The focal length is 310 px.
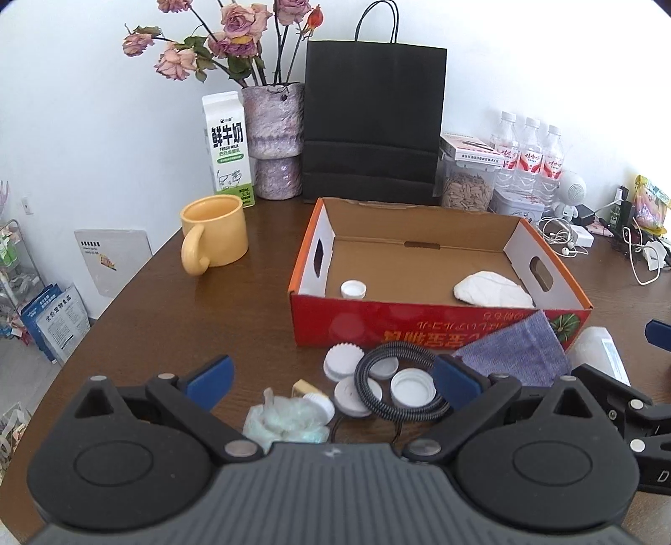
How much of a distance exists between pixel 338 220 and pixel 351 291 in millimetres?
145

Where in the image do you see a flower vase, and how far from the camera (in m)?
(274, 138), 0.542 m

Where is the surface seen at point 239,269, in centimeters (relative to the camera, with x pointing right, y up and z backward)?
(-13.4, 1.6, -43.1)

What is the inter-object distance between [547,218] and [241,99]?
2.342 feet

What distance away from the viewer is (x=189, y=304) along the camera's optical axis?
1.210ft

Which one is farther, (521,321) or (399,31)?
(399,31)

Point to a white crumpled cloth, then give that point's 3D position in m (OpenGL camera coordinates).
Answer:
(492, 291), at (0.208, -0.015, -0.371)

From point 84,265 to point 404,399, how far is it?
1.362 meters

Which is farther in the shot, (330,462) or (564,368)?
(564,368)

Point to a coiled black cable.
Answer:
[361, 381]

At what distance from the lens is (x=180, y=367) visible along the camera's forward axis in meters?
0.289

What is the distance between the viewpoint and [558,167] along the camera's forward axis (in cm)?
53.3

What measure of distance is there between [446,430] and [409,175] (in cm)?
55.7

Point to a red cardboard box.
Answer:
(440, 327)

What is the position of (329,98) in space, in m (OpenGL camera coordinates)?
(-0.007, 0.329, -0.500)

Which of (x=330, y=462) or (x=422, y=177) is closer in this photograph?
(x=330, y=462)

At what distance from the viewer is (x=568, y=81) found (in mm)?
448

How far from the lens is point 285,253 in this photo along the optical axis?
466mm

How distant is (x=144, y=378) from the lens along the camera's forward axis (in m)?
0.273

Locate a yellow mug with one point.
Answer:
(214, 235)

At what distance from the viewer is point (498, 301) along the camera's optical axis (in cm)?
36.0

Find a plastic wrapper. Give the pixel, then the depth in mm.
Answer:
(285, 424), 198 mm

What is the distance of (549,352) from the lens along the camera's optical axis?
0.850 ft
